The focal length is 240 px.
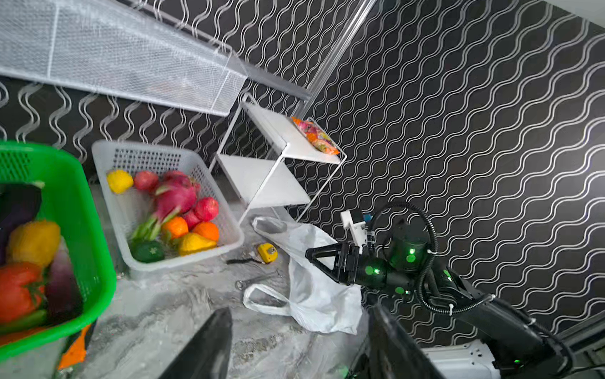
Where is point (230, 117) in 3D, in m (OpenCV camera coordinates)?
(-0.241, -0.224, 0.795)

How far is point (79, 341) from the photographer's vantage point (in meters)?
0.384

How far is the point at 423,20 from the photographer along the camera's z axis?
2.378 ft

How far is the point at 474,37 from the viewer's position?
2.165 ft

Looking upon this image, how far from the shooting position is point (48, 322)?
1.213 feet

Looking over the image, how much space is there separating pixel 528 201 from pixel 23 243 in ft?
3.520

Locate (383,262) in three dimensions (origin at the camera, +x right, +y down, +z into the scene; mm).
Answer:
(154, 130, 459)

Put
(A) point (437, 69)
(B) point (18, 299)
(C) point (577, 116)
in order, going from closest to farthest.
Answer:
1. (B) point (18, 299)
2. (C) point (577, 116)
3. (A) point (437, 69)

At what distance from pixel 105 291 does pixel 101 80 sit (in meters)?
0.308

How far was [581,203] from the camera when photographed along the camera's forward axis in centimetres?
58.0

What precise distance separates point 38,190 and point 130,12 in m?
0.364

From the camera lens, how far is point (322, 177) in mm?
979

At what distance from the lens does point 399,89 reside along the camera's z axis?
0.783 m

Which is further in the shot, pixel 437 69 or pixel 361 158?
pixel 361 158

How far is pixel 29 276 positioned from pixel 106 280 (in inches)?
3.68

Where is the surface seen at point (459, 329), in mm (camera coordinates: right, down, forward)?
(490, 404, 753)

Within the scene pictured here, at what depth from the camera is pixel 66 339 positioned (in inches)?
15.23

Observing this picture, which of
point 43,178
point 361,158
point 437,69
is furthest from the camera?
point 361,158

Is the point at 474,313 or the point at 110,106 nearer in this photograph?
the point at 474,313

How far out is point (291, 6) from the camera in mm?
660

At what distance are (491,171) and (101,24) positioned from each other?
0.891m

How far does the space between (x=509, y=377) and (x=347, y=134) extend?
0.724 metres

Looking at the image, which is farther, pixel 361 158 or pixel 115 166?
pixel 361 158
